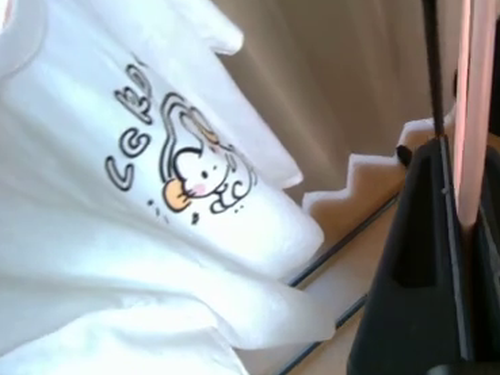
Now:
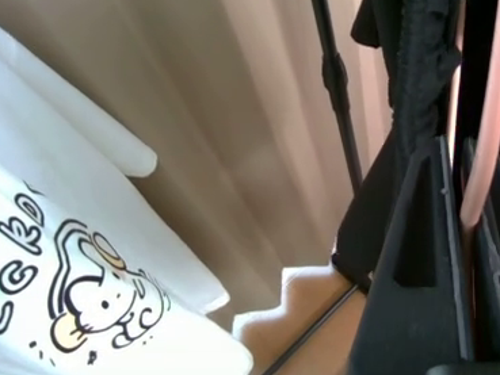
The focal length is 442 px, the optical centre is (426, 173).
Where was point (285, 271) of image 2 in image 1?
[352, 157]
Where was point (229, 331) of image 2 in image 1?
[301, 206]
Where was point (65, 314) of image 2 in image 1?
[173, 180]
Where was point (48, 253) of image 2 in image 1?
[157, 123]
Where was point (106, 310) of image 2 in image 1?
[205, 180]
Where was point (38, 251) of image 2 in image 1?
[149, 120]
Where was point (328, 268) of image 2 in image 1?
[393, 159]
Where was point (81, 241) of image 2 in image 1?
[182, 114]
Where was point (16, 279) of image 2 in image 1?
[134, 145]
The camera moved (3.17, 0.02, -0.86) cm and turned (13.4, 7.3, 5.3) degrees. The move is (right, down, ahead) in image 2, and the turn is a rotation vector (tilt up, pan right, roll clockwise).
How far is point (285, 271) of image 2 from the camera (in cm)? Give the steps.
Match in image 1: (352, 157)
Lens distortion: small
Corrected for the turn = (352, 157) rotated by (-13.4, -7.3, -5.3) degrees = (294, 273)
Parallax in x = 294 - 285 = 9 px, too small to triangulate
Estimated depth ≈ 125.8 cm
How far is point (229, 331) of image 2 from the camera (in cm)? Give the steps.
Match in image 1: (301, 206)
Lens distortion: small
Corrected for the turn = (301, 206) rotated by (-13.4, -7.3, -5.3) degrees = (238, 334)
Parallax in x = 238 - 229 = 9 px, too small to triangulate
Estimated depth ≈ 114.7 cm
